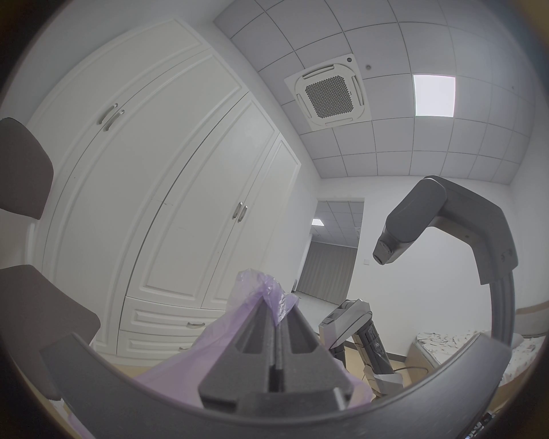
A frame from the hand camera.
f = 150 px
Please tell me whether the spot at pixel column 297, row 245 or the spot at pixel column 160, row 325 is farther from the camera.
The spot at pixel column 297, row 245 is the farther one.
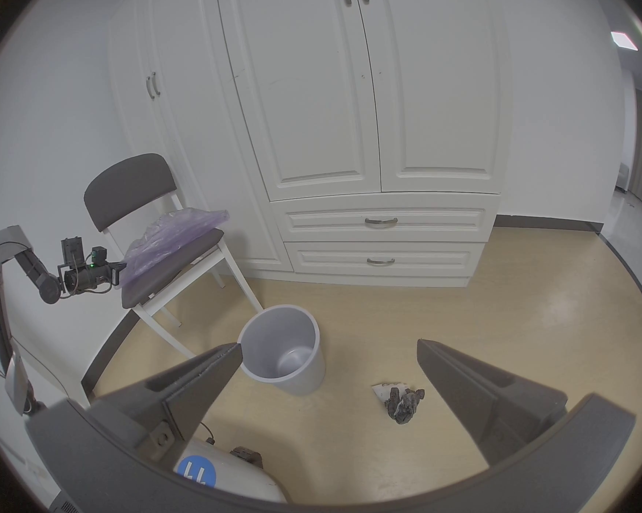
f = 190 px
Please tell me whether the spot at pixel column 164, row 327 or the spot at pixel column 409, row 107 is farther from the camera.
The spot at pixel column 164, row 327 is the farther one.
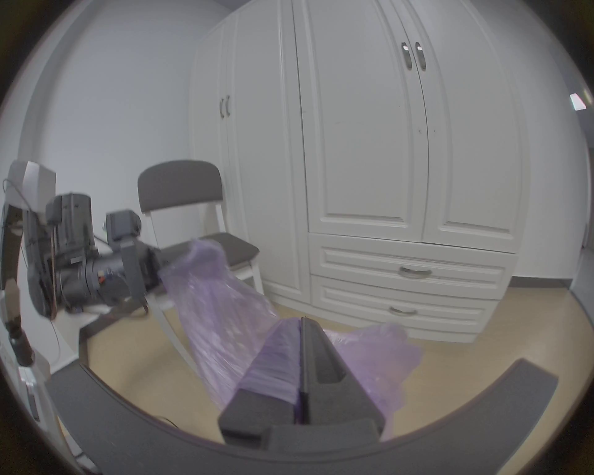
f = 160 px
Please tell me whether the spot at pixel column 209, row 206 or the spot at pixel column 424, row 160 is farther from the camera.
The spot at pixel column 209, row 206 is the farther one.
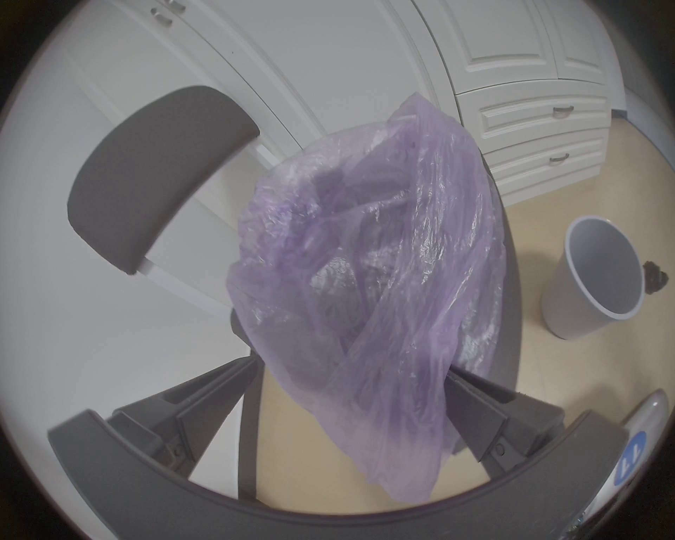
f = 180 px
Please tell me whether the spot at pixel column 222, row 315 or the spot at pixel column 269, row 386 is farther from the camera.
The spot at pixel column 269, row 386 is the farther one.
